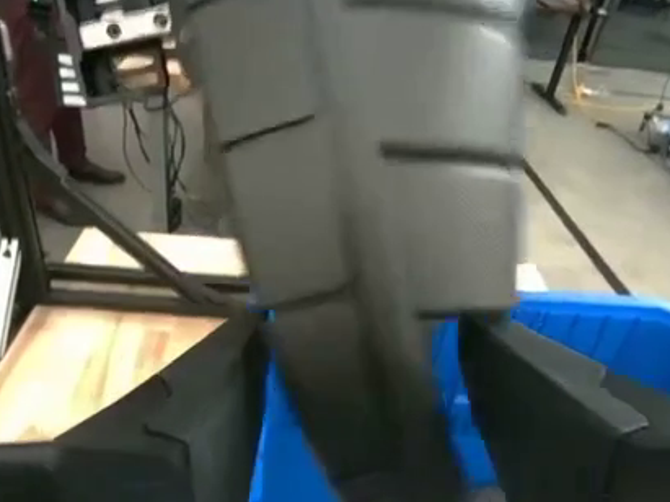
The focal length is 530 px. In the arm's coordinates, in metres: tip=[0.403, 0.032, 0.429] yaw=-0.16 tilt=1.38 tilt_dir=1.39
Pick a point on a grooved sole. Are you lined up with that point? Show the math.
Grooved sole: pixel (361, 320)
Spot straight below the gripper: (377, 324)
Offset right in the image ≈ -0.007 m
Offset up in the image ≈ -0.018 m
Image right, in the arm's axes = (cos(yaw), sin(yaw)) = (cos(-0.16), sin(-0.16)) = (0.987, -0.159)
Image up, in the arm's axes = (-sin(yaw), cos(yaw)) = (0.159, 0.987)
Move = offset right · image right + offset up · image up = -0.007 · (0.987, -0.159) + (-0.018) · (0.159, 0.987) = (-0.010, -0.017) m
Goal = tip + move = (0.403, 0.032) + (-0.010, -0.017) = (0.393, 0.015) m
Length of the move = √((-0.010)² + (-0.017)²) = 0.01972 m
Lined up (within 0.02 m)? 0.01972 < 0.02, so yes
